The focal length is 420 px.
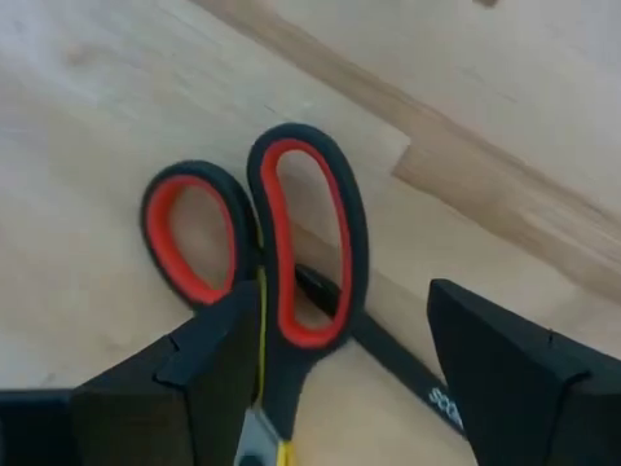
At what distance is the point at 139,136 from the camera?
12.8 cm

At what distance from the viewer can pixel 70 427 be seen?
33 millimetres

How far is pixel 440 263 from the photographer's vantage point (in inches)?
5.03

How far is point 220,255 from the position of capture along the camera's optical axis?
13.4 cm

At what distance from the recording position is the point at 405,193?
0.125 metres

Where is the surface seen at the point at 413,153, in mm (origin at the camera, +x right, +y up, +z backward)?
(30, 23, -122)

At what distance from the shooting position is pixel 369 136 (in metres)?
0.122

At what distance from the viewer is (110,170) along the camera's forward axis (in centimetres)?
13.1

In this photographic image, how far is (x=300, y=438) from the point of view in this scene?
0.144 m

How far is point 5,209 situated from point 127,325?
54mm

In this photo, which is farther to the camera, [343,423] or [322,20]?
[343,423]

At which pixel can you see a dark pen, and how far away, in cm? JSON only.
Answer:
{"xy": [395, 369], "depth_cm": 13.3}

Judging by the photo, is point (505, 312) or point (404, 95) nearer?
point (505, 312)

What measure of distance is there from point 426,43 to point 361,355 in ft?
0.315

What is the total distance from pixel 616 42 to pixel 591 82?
0.039 ft

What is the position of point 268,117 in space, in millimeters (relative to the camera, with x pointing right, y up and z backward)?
(-12, 34, -123)

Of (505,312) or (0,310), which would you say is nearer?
(505,312)

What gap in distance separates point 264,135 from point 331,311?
0.189ft

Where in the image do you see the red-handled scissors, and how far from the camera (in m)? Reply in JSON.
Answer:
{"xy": [277, 246], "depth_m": 0.123}
